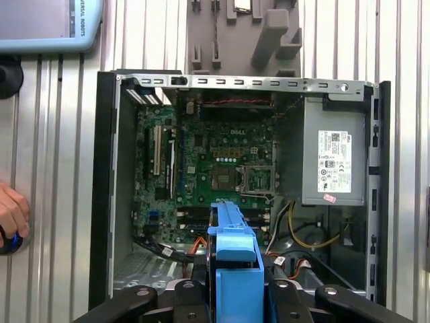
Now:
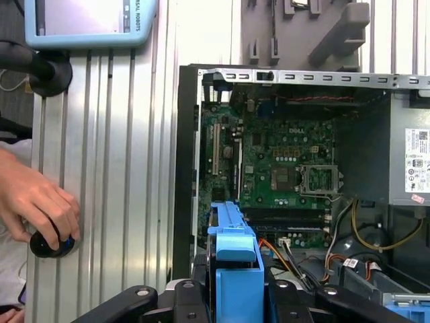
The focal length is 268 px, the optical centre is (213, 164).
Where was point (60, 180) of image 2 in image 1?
[11, 180]
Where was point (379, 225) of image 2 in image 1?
[319, 224]
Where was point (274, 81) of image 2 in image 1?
[187, 85]
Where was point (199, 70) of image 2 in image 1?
[118, 76]
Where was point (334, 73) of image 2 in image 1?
[247, 77]
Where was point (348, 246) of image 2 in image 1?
[289, 245]
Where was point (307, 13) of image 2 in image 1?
[250, 18]
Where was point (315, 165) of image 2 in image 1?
[255, 166]
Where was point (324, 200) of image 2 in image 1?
[264, 199]
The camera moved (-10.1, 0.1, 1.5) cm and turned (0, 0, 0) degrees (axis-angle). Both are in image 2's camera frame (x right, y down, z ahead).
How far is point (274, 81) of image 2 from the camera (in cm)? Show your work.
Same point in image 1: (187, 85)
Lens distortion: small
With the camera's turn undone = (187, 85) rotated by (0, 0, 0) degrees = (187, 85)
Parallax in x = 187 - 274 = -87 px
Pixels from centre = 187 - 213 = -26 px
Depth = (focal length * move right - pixels from centre * move ahead) / parallax = (268 * (-10.1) - (-26) * 1.5) / (-87) = (-2706.8 - (-39)) / (-87) = -2667.8 / (-87) = 30.7 cm
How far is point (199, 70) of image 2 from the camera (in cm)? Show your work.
Same point in image 1: (118, 76)
Lens distortion: small
With the camera's turn undone = (118, 76) rotated by (0, 0, 0) degrees = (118, 76)
Parallax in x = 118 - 199 = -81 px
Pixels from centre = 118 - 213 = -95 px
Depth = (focal length * move right - pixels from centre * move ahead) / parallax = (268 * (-10.1) - (-95) * 1.5) / (-81) = (-2706.8 - (-142.5)) / (-81) = -2564.3 / (-81) = 31.7 cm
